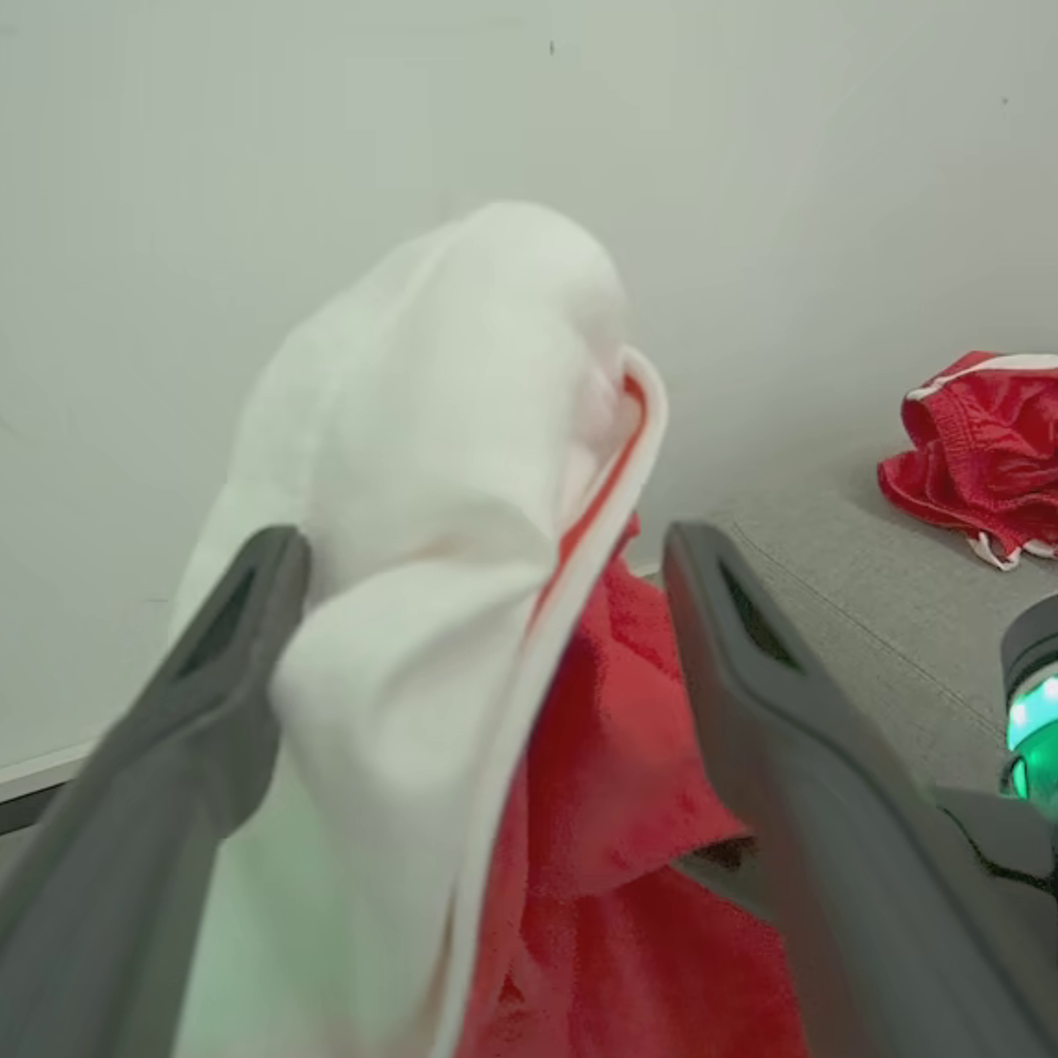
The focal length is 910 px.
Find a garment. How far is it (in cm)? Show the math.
Location: (1042, 460)
Edge pixels: (1017, 354), (1036, 555)
Span in pixels = sqrt((1036 - 1017)^2 + (555 - 354)^2) = 202 px
Actual span ≈ 12.5 cm
Distance from the camera = focal length * actual span / span in pixels = 910 * 12.5 / 202 = 56.3 cm
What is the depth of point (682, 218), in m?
0.796
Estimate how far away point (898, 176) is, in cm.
89.5
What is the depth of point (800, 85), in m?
0.786
